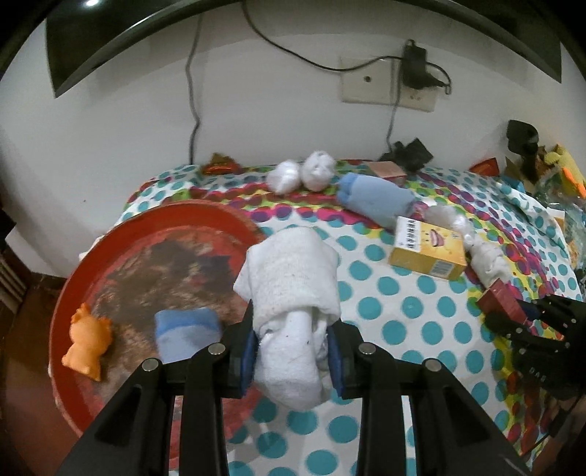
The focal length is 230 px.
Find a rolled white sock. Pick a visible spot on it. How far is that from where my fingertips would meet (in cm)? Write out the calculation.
Where the fingertips would meet: at (292, 307), depth: about 13.1 cm
Rolled white sock: at (293, 292), depth: about 9.1 cm
Forward = object depth - fingertip depth = 9.1 - 13.1 = -4.0 cm
Right of the fingertips: about 0.1 cm
Down from the fingertips: about -1.7 cm
Total distance = sqrt(forward^2 + right^2 + down^2) = sqrt((-4.0)^2 + 0.1^2 + (-1.7)^2) = 4.3 cm
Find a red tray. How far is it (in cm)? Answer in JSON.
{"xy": [121, 234], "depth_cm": 27.3}
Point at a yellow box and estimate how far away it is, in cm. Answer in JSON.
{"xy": [429, 252], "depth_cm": 20.0}
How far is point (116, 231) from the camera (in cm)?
26.7
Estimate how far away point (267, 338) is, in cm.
8.9
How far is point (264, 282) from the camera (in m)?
0.099
